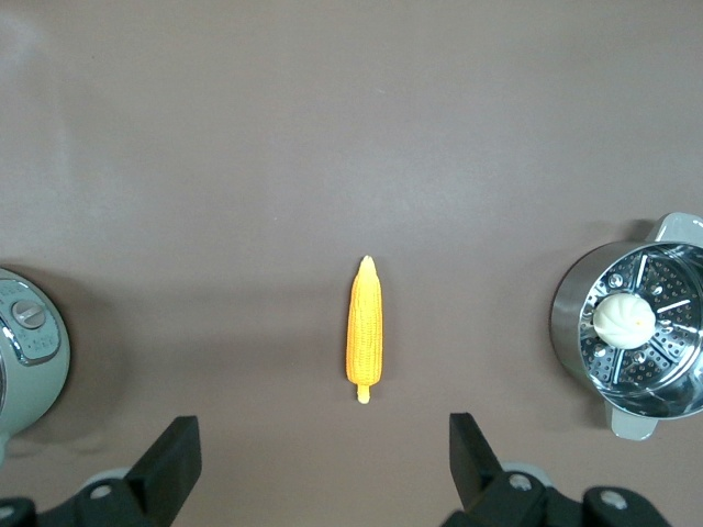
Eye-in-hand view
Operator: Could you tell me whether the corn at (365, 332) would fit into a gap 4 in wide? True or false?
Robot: True
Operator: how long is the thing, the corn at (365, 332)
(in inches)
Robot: 8.3 in
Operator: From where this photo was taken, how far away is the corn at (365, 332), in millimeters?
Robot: 587 mm
